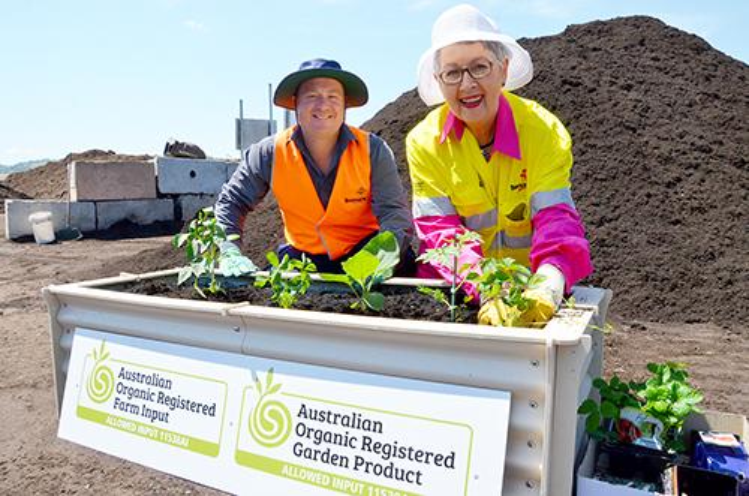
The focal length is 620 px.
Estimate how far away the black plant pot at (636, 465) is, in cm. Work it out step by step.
Opposite edges: (597, 451), (673, 462)
Real size ≈ 19.7 cm
Apparent size = √((673 − 597)² + (462 − 451)²) = 77 px
Distance from the camera = focal length × real size ÷ apparent size = 620 × 19.7 ÷ 77 = 158.6 cm
